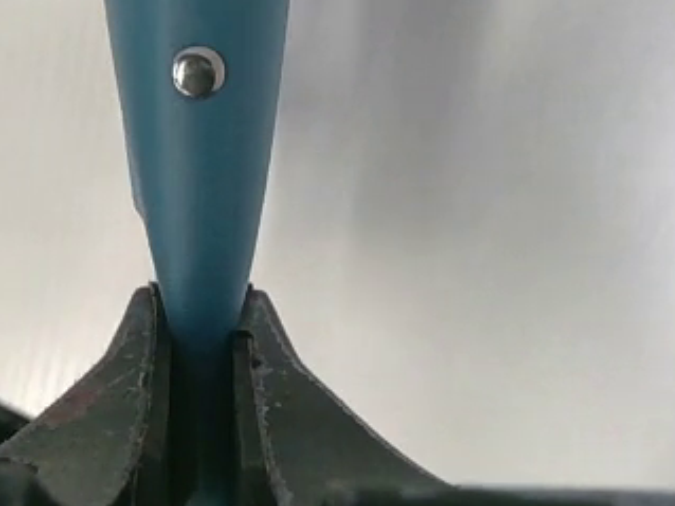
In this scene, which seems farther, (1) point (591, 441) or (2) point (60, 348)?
(2) point (60, 348)

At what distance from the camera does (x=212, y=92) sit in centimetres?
9.9

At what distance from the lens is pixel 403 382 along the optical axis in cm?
24.8

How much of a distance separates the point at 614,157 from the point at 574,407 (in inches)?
2.77

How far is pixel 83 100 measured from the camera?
243mm

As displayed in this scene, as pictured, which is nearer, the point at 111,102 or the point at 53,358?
the point at 111,102

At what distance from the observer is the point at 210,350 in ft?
0.379

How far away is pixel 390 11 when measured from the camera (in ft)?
0.689

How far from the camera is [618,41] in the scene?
0.200m

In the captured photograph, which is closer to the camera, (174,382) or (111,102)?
(174,382)

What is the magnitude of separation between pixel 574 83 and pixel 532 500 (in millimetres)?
184

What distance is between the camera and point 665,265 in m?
0.216

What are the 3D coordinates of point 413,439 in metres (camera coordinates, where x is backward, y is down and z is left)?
(-0.254, 0.055, -0.022)

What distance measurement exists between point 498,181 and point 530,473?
0.284ft

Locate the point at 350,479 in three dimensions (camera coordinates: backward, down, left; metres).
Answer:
(-0.073, 0.019, -0.001)

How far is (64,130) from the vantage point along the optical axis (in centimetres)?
24.8

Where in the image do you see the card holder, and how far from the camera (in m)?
(195,132), 0.101 m

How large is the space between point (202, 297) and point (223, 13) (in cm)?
4.0
